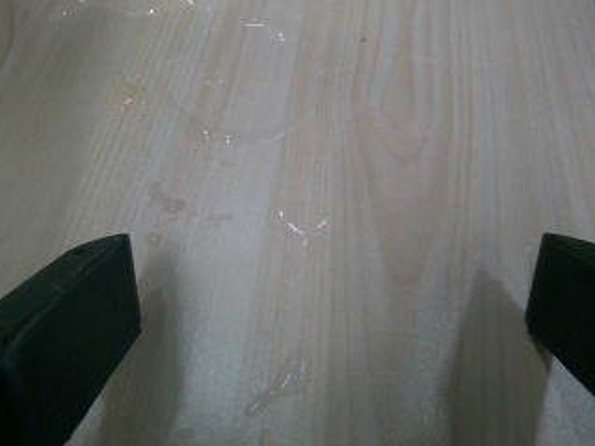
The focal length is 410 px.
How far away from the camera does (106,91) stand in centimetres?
12.8

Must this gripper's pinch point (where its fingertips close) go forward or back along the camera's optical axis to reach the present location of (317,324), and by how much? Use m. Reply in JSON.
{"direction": "back", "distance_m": 0.018}

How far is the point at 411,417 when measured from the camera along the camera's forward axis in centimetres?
8.7

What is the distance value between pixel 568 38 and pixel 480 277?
0.103m

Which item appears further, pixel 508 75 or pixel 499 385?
pixel 508 75

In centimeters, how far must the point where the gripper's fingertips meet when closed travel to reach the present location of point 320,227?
0.9

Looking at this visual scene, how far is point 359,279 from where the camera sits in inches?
3.97

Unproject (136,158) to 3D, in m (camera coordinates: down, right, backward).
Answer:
(-0.019, -0.047, -0.116)

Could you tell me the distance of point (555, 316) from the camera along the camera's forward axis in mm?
79

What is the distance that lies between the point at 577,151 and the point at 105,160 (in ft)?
0.456

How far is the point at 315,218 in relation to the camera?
0.108 m

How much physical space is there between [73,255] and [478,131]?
0.114 metres

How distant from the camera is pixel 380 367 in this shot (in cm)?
9.1

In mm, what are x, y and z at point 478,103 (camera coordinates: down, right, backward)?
(-38, 58, -129)

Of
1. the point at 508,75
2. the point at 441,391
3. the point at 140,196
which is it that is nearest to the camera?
the point at 441,391

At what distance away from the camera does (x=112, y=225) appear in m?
0.106

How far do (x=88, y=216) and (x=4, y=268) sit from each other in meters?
0.023

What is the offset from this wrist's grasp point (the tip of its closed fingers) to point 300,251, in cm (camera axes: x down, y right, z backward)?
(0.0, -0.7, 1.0)

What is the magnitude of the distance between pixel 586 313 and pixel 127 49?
0.148 metres

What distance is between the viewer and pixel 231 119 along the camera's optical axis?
123 mm

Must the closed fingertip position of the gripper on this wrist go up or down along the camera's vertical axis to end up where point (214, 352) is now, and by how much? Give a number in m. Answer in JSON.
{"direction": "down", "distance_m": 0.022}

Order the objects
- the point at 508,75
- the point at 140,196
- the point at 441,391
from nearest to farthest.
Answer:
the point at 441,391 < the point at 140,196 < the point at 508,75

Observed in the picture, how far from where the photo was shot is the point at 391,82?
132mm

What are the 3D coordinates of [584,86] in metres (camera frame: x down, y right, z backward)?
(-0.045, 0.094, -0.133)

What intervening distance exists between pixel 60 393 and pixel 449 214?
9.6 centimetres

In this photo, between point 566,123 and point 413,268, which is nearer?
point 413,268
